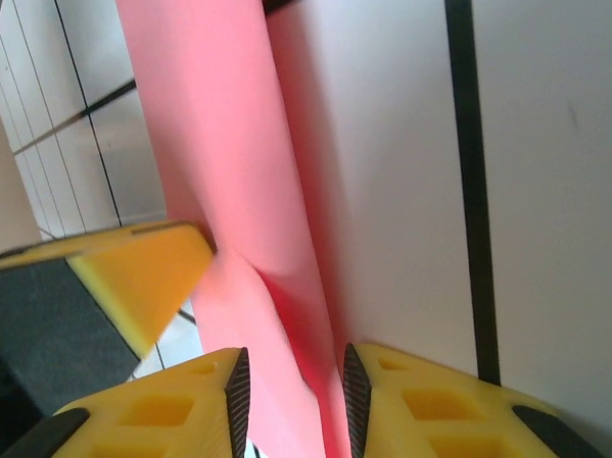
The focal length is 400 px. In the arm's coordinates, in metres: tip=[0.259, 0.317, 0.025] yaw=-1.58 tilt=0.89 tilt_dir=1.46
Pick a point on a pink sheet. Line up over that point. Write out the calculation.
Pink sheet: at (194, 24)
Spot straight below the gripper: (337, 342)
Offset right in the picture ~ -0.052 m
Offset up in the picture ~ 0.075 m
Picture right, in the arm's axes = (cos(yaw), sin(yaw)) = (cos(-1.58), sin(-1.58)) = (-0.009, -1.000)
Picture up, in the arm's axes = (-sin(yaw), cos(yaw)) = (1.000, -0.009)
Move = offset right * picture right + offset up * picture up = -0.052 * (-0.009, -1.000) + 0.075 * (1.000, -0.009) = (0.075, 0.051) m
New position = tip + move = (0.259, 0.317) + (0.075, 0.051) = (0.334, 0.368) m
Length of the move = sqrt(0.075**2 + 0.051**2) = 0.091 m
Already lined up (within 0.02 m)? 0.091 >= 0.02, so no
